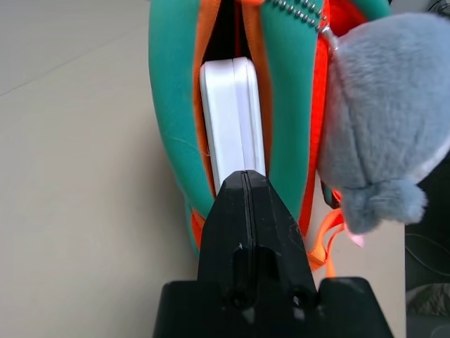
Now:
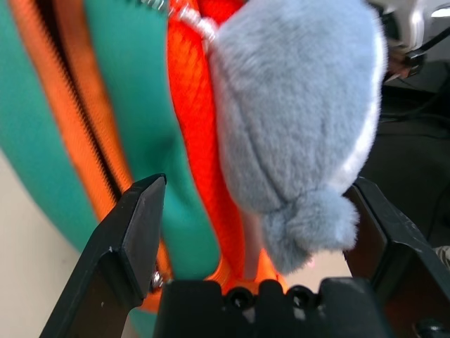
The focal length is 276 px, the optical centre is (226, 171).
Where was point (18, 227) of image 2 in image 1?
[111, 176]
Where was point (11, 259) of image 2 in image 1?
[105, 200]
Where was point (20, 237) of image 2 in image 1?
[112, 185]
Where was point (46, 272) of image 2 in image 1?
[130, 216]
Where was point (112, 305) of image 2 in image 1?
on the gripper
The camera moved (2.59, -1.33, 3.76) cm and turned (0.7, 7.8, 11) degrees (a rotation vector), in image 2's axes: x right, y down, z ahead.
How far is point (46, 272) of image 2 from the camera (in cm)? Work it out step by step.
Same point in image 1: (130, 216)
Lens distortion: small
With the camera's turn undone = (130, 216) rotated by (-0.7, -7.8, -11) degrees = (97, 244)
Disparity in x = 97 - 46 = 51 px
Pixels from centre = 97 - 226 = -129 px
Depth = (focal length · move right - pixels from centre · move ahead) / disparity = (276 · 2.59 - (-129) · 3.76) / 51 = (714.84 - (-485.04)) / 51 = 1199.88 / 51 = 23.5 cm
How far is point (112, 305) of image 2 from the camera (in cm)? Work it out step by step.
Same point in image 1: it moves with the camera, so can't triangulate
Depth ≈ 7.5 cm
